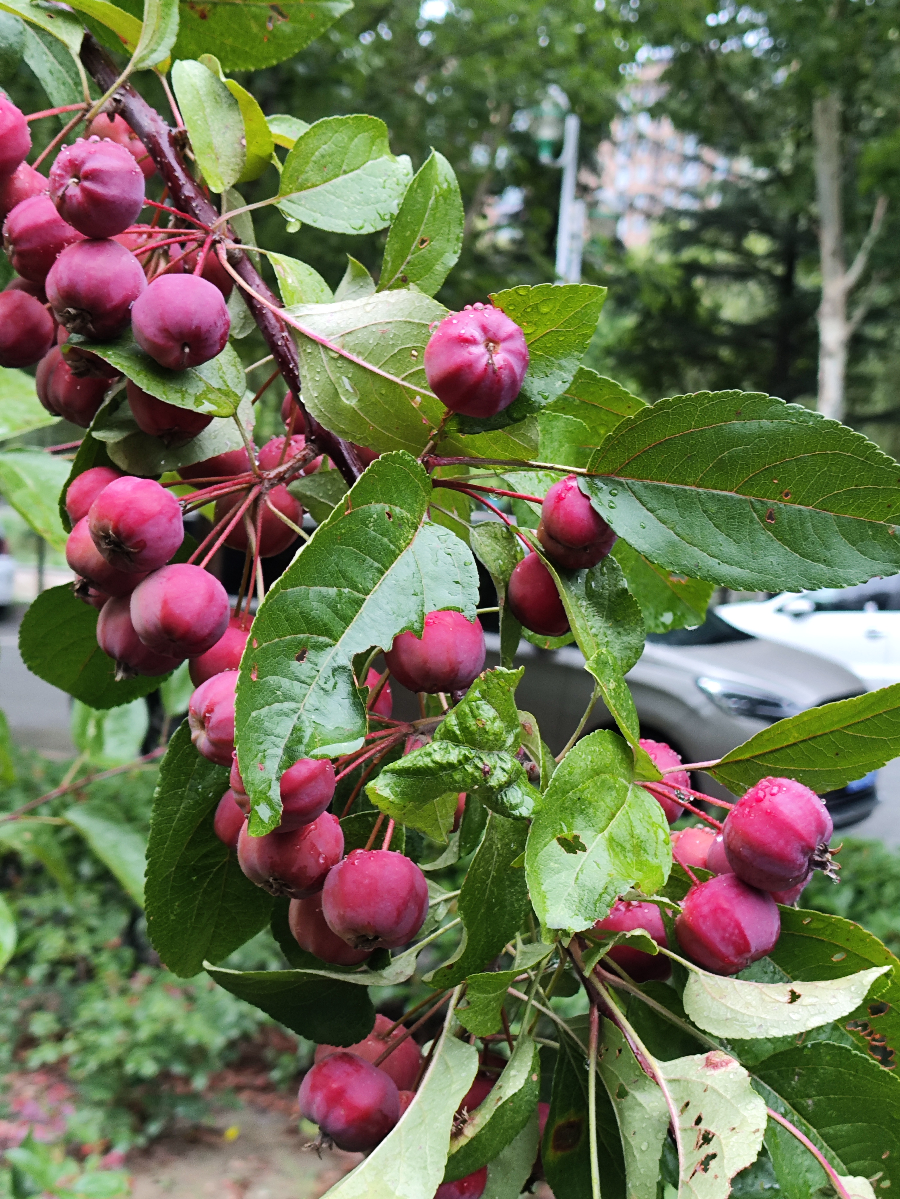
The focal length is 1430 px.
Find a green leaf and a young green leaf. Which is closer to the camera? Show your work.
Green leaf: pixel (340, 624), depth ~ 30.2 cm
Young green leaf: pixel (426, 230), depth ~ 37.8 cm
Depths: 30.2 < 37.8
Closer to the camera: green leaf
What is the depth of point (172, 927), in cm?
38.4
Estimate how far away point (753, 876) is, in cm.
34.3
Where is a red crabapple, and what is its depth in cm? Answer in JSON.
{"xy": [476, 361], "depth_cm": 31.9}
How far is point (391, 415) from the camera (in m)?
0.345
